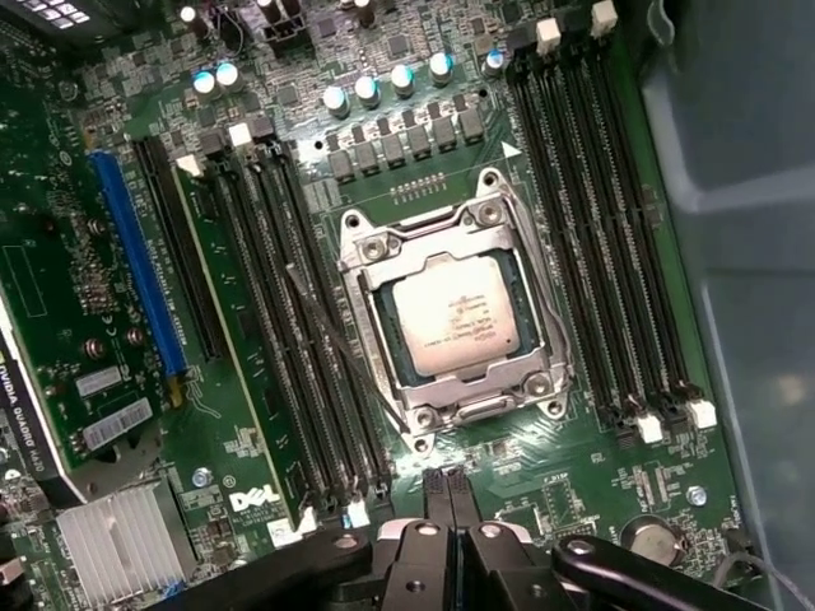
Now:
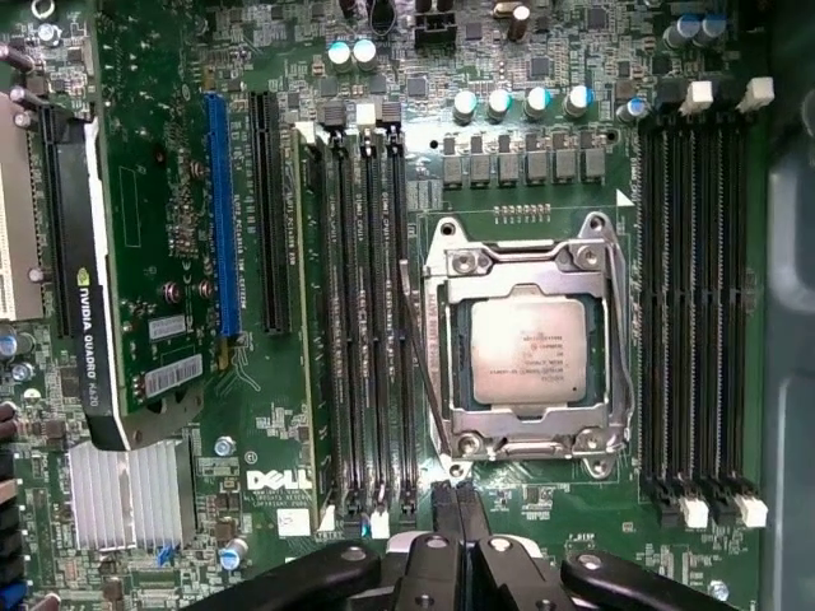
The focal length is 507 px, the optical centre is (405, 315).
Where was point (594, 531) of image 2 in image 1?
[566, 469]
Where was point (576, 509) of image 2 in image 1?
[544, 453]
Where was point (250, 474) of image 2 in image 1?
[232, 497]
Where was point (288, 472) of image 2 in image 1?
[267, 486]
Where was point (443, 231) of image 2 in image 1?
[349, 224]
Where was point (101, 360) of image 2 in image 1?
[35, 428]
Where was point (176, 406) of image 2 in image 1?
[132, 452]
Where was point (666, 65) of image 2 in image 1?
[517, 12]
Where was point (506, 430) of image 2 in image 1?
[456, 396]
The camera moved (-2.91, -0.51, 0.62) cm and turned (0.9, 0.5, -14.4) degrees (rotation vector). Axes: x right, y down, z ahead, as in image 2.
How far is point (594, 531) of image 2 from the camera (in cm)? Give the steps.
Same point in image 1: (566, 469)
Lens distortion: small
Without the rotation = (566, 469) rotated by (-0.9, -0.5, 14.4) degrees = (518, 512)
Disparity in x = 518 - 594 = -76 px
Pixels from centre = 518 - 405 = 113 px
Depth = (focal length * move right - pixels from centre * move ahead) / disparity = (507 * (-2.91) - 113 * 0.62) / (-76) = (-1475.37 - 70.06) / (-76) = -1545.43 / (-76) = 20.3 cm
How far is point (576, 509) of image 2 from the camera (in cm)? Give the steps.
Same point in image 1: (544, 453)
Lens distortion: small
Without the rotation = (544, 453) rotated by (-0.9, -0.5, 14.4) degrees = (500, 491)
Disparity in x = 500 - 576 = -76 px
Pixels from centre = 500 - 405 = 95 px
Depth = (focal length * move right - pixels from centre * move ahead) / disparity = (507 * (-2.91) - 95 * 0.62) / (-76) = (-1475.37 - 58.9) / (-76) = -1534.27 / (-76) = 20.2 cm
